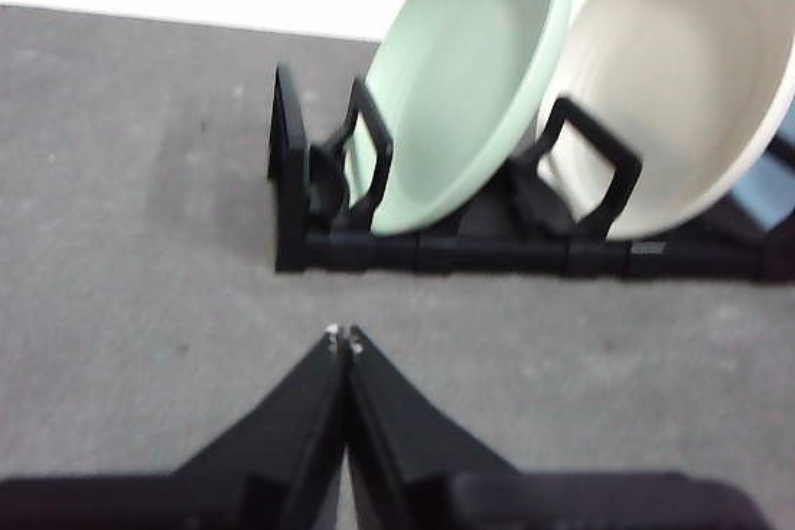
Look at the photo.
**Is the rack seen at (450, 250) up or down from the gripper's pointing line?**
Down

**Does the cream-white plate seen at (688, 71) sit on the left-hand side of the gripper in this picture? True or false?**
False

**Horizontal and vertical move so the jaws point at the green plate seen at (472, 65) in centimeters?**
8 centimetres right / 2 centimetres up

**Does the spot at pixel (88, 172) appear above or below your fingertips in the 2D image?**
Above

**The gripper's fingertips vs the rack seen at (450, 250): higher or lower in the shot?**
Lower

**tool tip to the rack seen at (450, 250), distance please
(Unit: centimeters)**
25 centimetres

